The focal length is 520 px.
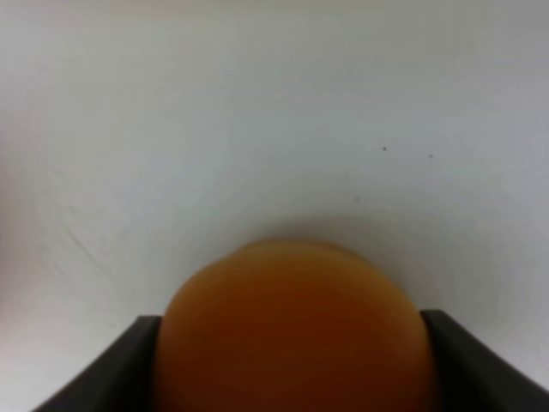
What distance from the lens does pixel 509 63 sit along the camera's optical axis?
0.136 meters

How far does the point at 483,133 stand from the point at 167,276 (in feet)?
0.306

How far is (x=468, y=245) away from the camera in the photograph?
14.2 centimetres

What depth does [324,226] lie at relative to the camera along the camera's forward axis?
0.141 metres

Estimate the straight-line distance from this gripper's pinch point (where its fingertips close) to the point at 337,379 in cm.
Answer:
3.0

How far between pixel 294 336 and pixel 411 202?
0.062 m

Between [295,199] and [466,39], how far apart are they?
0.061 metres

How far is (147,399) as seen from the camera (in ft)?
0.334

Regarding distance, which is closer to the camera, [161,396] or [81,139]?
[161,396]

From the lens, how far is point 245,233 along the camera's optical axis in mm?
141

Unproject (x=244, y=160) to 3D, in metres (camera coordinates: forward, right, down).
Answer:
(0.139, -0.008, -0.013)

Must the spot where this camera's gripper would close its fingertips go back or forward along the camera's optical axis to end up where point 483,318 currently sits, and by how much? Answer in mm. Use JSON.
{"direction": "forward", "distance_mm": 24}

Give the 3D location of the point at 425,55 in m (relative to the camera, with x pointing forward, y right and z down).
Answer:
(0.136, 0.040, -0.040)

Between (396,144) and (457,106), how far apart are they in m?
0.018

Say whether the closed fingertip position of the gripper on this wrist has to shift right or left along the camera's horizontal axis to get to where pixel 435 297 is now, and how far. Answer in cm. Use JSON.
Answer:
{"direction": "right", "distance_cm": 4.0}

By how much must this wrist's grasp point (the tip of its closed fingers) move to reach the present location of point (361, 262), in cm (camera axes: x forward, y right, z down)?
(1.6, 1.9, -1.7)

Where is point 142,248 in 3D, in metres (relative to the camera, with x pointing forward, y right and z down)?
(0.142, -0.036, 0.011)

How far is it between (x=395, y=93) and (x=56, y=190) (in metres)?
0.094

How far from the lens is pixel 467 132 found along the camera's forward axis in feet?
0.453

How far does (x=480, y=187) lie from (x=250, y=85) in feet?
0.221

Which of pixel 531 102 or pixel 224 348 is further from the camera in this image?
pixel 531 102

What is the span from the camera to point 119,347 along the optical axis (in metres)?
0.101

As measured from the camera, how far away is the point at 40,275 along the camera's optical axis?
143 millimetres

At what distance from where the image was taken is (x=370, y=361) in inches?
3.69

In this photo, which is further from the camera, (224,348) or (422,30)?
(422,30)
